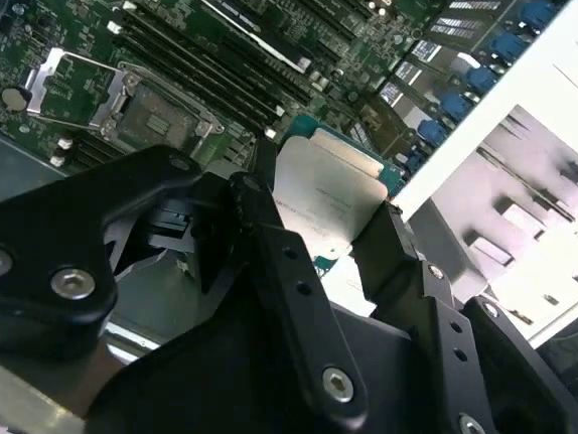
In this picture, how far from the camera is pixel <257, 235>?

8.8 cm

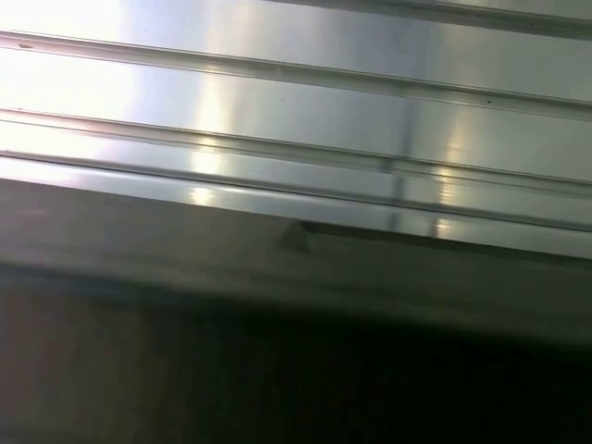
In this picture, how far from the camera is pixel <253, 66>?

19.2 cm

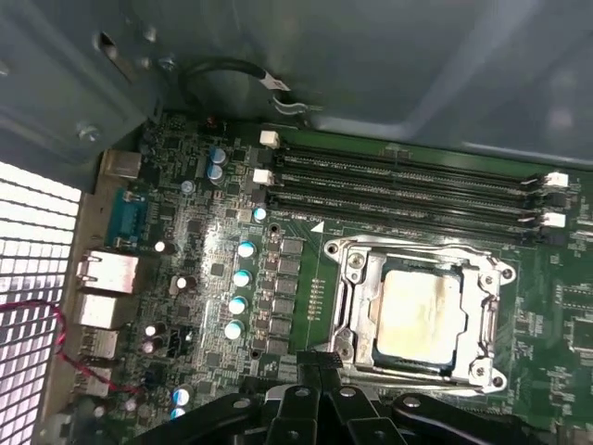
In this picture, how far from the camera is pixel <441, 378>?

18.8 cm

